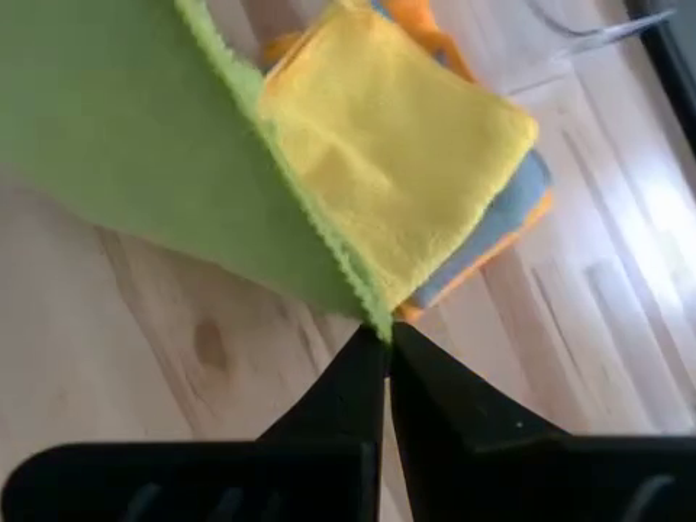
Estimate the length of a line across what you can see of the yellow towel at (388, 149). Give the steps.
Actual span ≈ 14.5 cm
Opposite edges: (283, 59), (474, 224)
Span in pixels = √((474 - 283)² + (224 - 59)²) = 252 px
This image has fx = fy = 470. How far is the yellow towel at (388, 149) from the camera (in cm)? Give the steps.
Distance from the camera = focal length × actual span / span in pixels = 470 × 14.5 / 252 = 27.0 cm
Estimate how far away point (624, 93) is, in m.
0.43
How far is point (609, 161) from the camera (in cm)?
40.9
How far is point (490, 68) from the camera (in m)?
0.38
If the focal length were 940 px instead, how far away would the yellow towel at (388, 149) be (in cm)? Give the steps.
Distance from the camera = focal length × actual span / span in pixels = 940 × 14.5 / 252 = 54.1 cm
